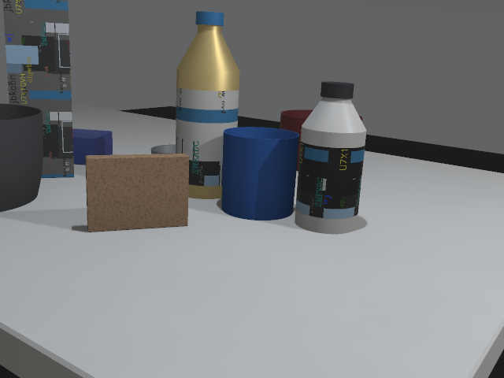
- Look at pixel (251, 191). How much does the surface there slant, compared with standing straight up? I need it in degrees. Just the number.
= 1
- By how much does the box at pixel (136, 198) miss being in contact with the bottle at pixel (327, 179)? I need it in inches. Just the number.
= 4.2
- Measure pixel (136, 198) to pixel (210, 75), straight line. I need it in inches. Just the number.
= 6.4
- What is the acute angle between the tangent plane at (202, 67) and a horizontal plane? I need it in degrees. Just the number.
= 62
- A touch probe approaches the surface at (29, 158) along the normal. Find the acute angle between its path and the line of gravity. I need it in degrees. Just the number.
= 86
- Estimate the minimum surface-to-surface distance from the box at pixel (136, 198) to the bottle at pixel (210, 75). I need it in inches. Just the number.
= 3.3
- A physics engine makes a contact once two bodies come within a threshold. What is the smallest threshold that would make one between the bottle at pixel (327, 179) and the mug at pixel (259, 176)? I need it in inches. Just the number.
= 0.3
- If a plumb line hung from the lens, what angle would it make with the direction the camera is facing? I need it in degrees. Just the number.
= 75
